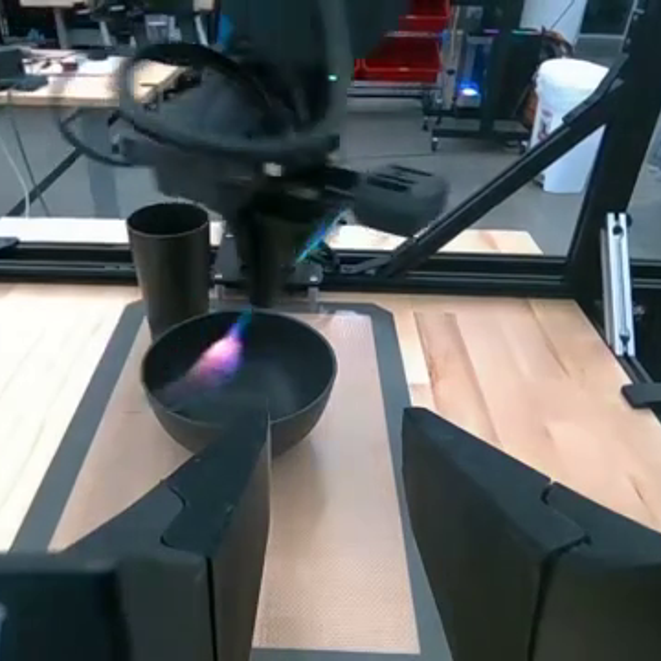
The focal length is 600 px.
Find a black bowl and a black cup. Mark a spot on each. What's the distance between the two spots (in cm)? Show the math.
Black bowl: at (283, 377), depth ≈ 51.2 cm
Black cup: at (164, 226), depth ≈ 56.7 cm
Gap across the image ≈ 18.0 cm
Depth gap = 56.7 − 51.2 = 5.5 cm
Total distance = √(gap across the image² + depth gap²) = √(18.0² + 5.5²) = 18.8 cm
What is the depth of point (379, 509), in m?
0.438
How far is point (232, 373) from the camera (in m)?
0.521
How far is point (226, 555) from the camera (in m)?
0.068
